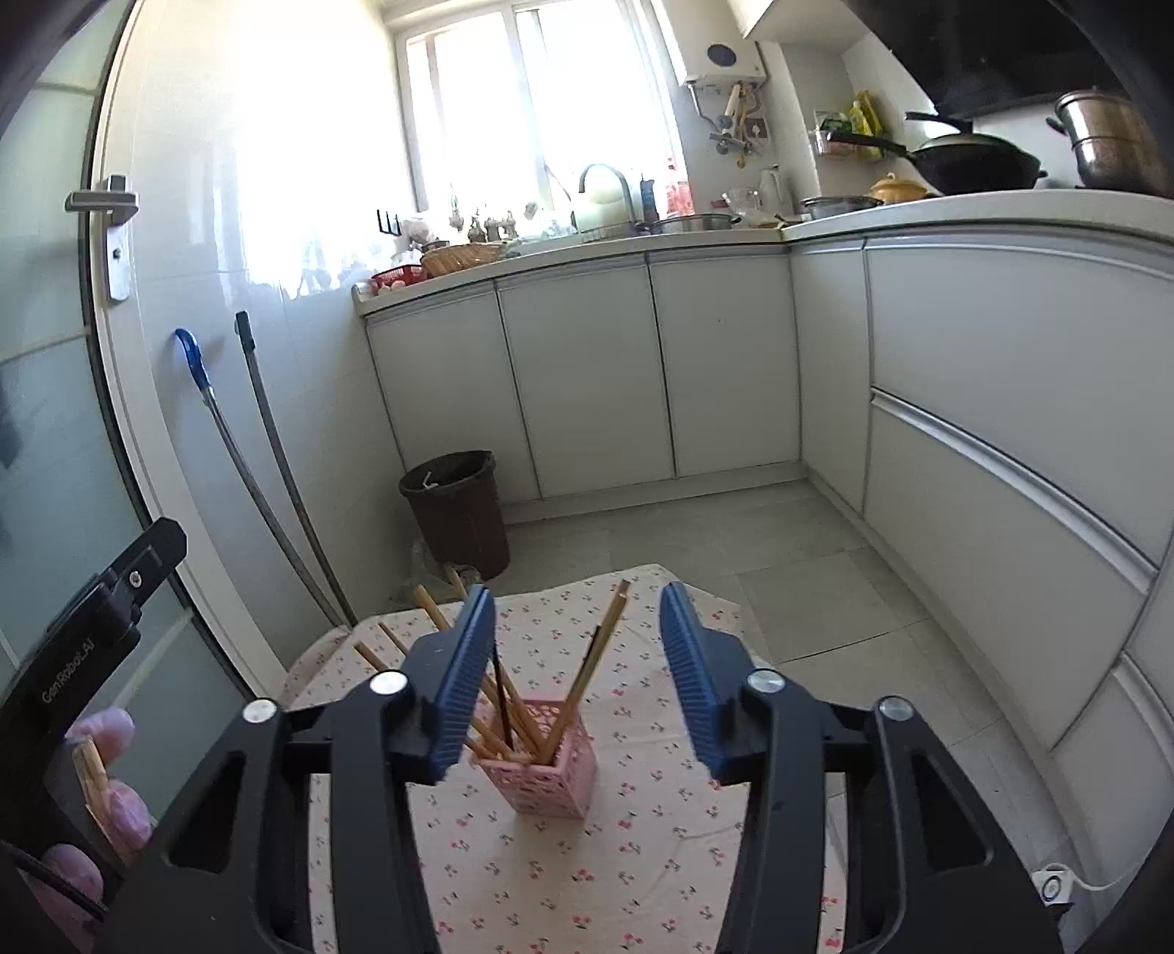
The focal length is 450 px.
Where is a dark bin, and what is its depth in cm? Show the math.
Position in the image: (458, 511)
Endpoints: (418, 524), (500, 511)
Size in pixels = sqrt((500 - 418)^2 + (524 - 511)^2) = 83 px
Physical size ≈ 21.3 cm
Depth = focal length * physical size / size in pixels = 450 * 21.3 / 83 = 115.5 cm
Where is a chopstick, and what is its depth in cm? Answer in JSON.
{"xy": [613, 614], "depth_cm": 31.9}
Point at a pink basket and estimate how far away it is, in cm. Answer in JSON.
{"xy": [556, 789], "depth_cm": 30.0}
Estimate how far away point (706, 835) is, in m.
0.284
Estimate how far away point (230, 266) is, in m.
0.595
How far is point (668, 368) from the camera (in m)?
1.184
